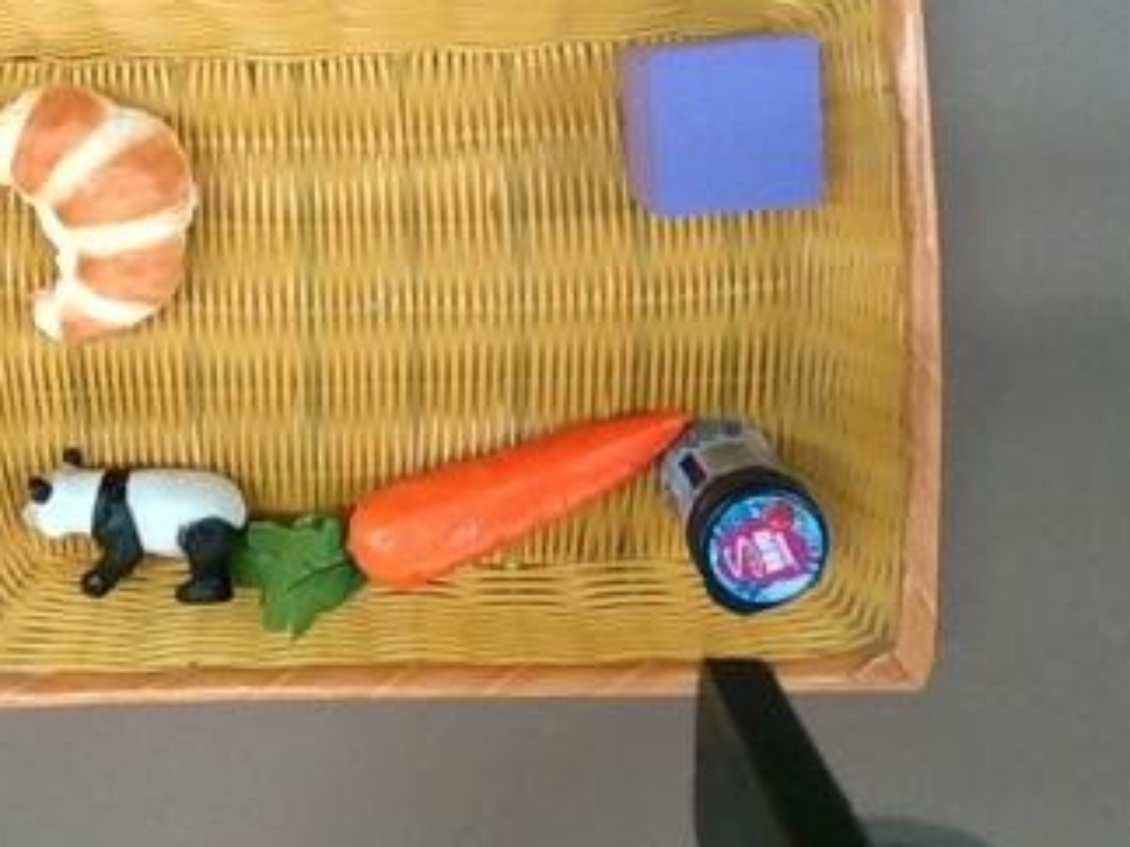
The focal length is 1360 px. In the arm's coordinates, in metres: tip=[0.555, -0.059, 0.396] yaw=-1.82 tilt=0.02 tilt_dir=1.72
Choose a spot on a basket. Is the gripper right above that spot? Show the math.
Basket: at (428, 278)
Spot straight below the gripper: (378, 283)
Error right in the image: about 0.021 m
Error up in the image: about 0.002 m
Image right, in the arm's axes = (cos(yaw), sin(yaw)) = (cos(-1.82), sin(-1.82)) = (-0.247, -0.969)
Image up, in the arm's axes = (-sin(yaw), cos(yaw)) = (0.969, -0.247)
Move = error right * image right + error up * image up = 0.021 * (-0.247, -0.969) + 0.002 * (0.969, -0.247) = (-0.003, -0.021) m
Target = tip + move = (0.555, -0.059) + (-0.003, -0.021) = (0.552, -0.080) m
Distance to move = sqrt((-0.003)^2 + (-0.021)^2) = 0.021 m
Lined up (within 0.02 m)? 0.021 >= 0.02, so no
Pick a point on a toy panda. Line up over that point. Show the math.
Toy panda: at (134, 509)
Spot straight below the gripper: (378, 283)
Error right in the image: about -0.098 m
Error up in the image: about -0.086 m
Image right, in the arm's axes = (cos(yaw), sin(yaw)) = (cos(-1.82), sin(-1.82)) = (-0.247, -0.969)
Image up, in the arm's axes = (-sin(yaw), cos(yaw)) = (0.969, -0.247)
Move = error right * image right + error up * image up = -0.098 * (-0.247, -0.969) + (-0.086) * (0.969, -0.247) = (-0.059, 0.116) m
Target = tip + move = (0.555, -0.059) + (-0.059, 0.116) = (0.496, 0.057) m
Distance to move = sqrt((-0.059)^2 + 0.116^2) = 0.130 m
Lined up before moving (within 0.02 m)? 0.130 >= 0.02, so no
